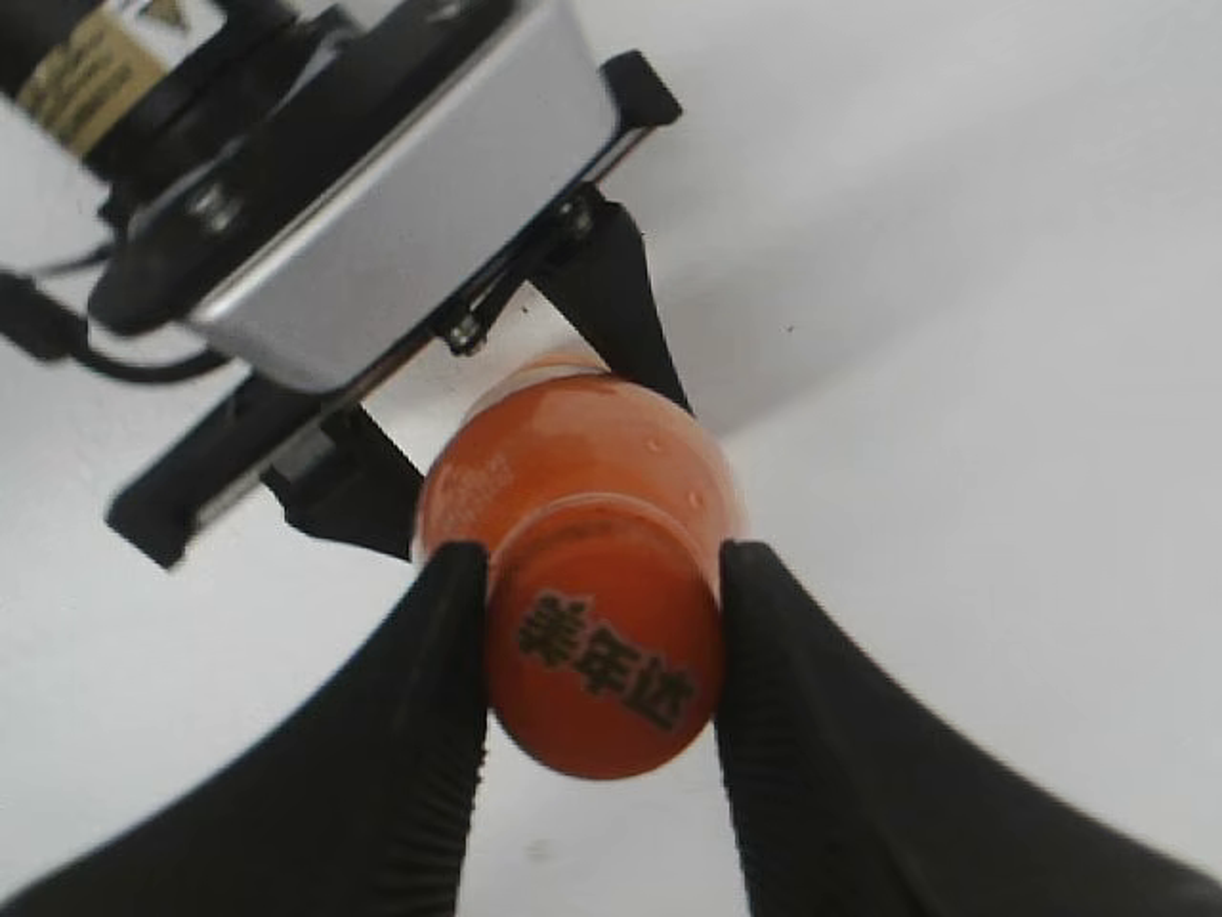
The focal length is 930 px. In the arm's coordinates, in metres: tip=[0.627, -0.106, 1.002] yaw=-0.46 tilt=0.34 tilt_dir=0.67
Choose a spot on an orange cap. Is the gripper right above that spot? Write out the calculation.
Orange cap: pixel (602, 661)
Where the gripper would land: (606, 620)
Error right in the picture ≈ -0.003 m
Error up in the picture ≈ 0.000 m
Picture right, in the arm's axes = (cos(yaw), sin(yaw)) = (cos(-0.46), sin(-0.46)) = (0.896, -0.444)
Picture up, in the arm's axes = (-sin(yaw), cos(yaw)) = (0.444, 0.896)
Move = error right * picture right + error up * picture up = -0.003 * (0.896, -0.444) + 0.000 * (0.444, 0.896) = (-0.003, 0.001) m
New position = tip + move = (0.627, -0.106) + (-0.003, 0.001) = (0.624, -0.105) m
Length of the move = sqrt((-0.003)^2 + 0.001^2) = 0.003 m
Lined up (within 0.02 m)? 0.003 < 0.02, so yes
